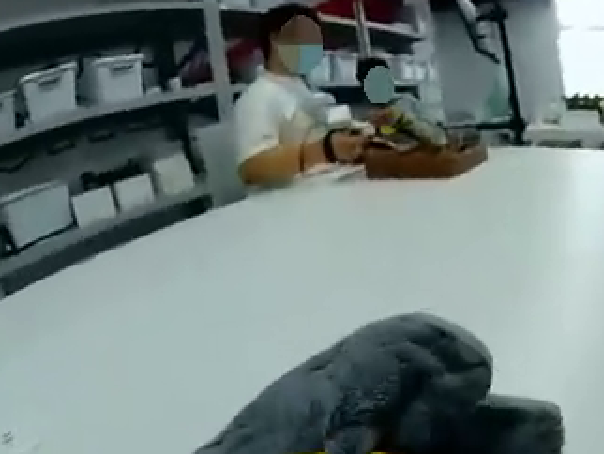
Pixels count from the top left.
I need to know which of the surface at 584,342 and the surface at 81,94 is farther from the camera. -> Looks like the surface at 81,94.
depth check: the surface at 524,310 beyond the surface at 156,53? Reply YES or NO. -> NO
farther from camera: the surface at 310,274 or the surface at 194,79? -> The surface at 194,79 is further.
Guess how far the surface at 364,44 is from the lens. (Unit: metres) -> Estimated at 3.15 metres.
